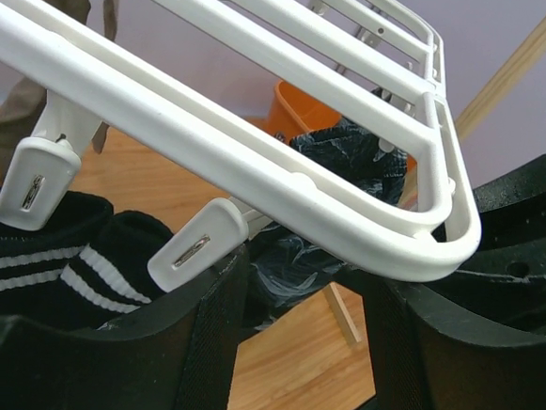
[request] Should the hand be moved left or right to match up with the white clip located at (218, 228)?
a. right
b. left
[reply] b
